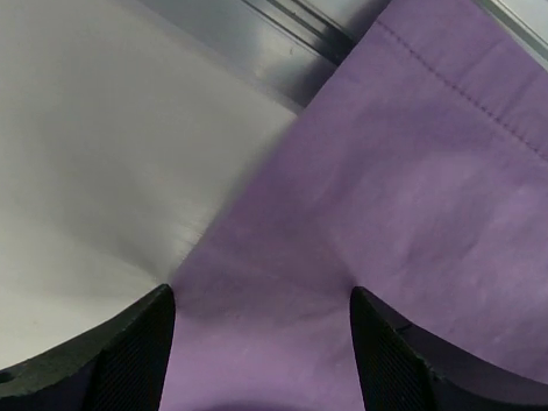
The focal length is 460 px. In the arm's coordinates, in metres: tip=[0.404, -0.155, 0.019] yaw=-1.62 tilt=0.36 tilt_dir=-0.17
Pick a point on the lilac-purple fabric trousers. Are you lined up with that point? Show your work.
Lilac-purple fabric trousers: pixel (435, 183)
Going straight down, the gripper lands at: (259, 288)
Offset right in the image ≈ 0.055 m
Offset up in the image ≈ 0.035 m
Image right, in the arm's axes = (cos(yaw), sin(yaw)) = (cos(-1.62), sin(-1.62)) = (-0.049, -0.999)
Image up, in the arm's axes = (-sin(yaw), cos(yaw)) = (0.999, -0.049)
Move = offset right × image right + offset up × image up = 0.055 × (-0.049, -0.999) + 0.035 × (0.999, -0.049) = (0.032, -0.057) m
Target = tip + move = (0.404, -0.155) + (0.032, -0.057) = (0.436, -0.212) m
Length of the move = √(0.032² + (-0.057)²) = 0.065 m
Lined up (within 0.02 m)? 0.065 ≥ 0.02, so no
